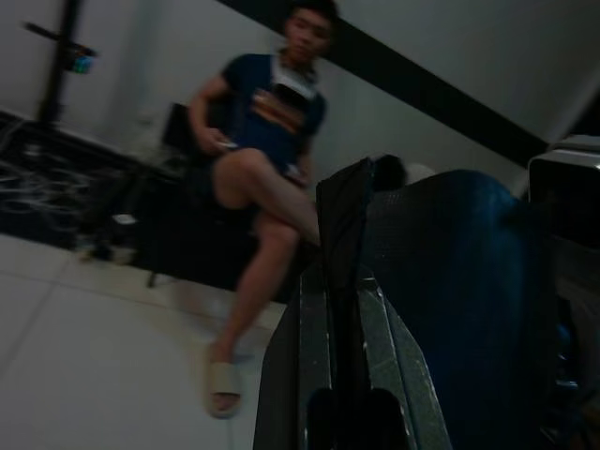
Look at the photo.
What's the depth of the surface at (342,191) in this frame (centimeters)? 10.1
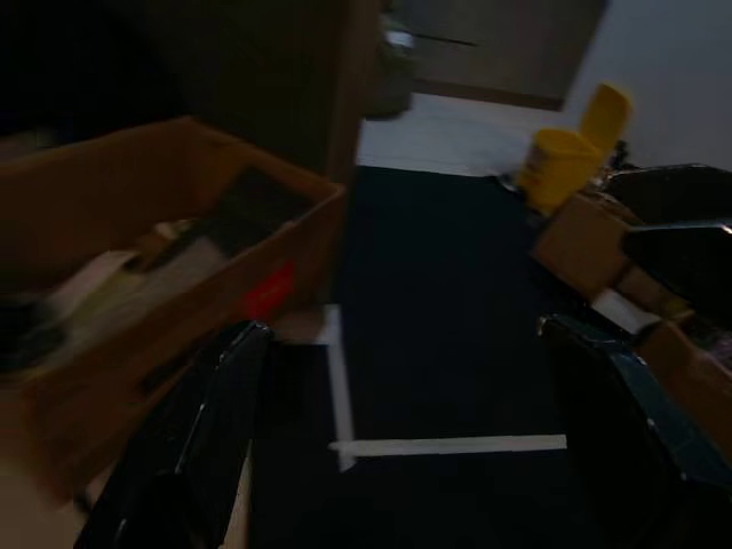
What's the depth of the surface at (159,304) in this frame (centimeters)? 39.9
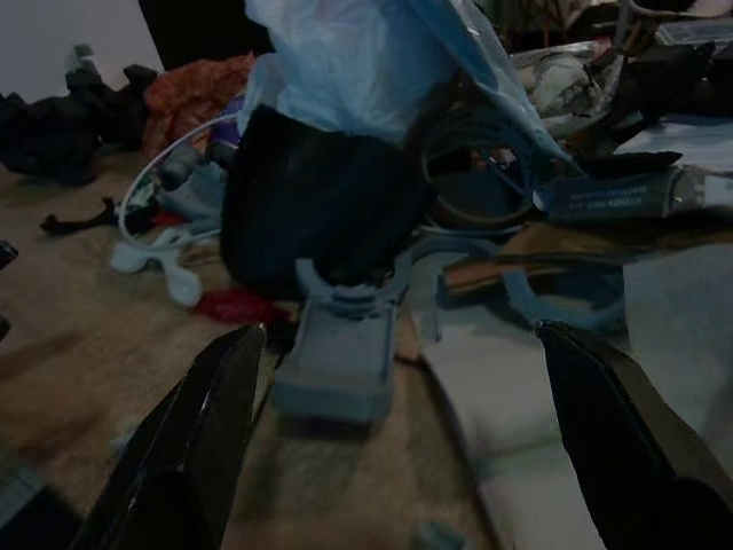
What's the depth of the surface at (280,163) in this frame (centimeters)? 24.7
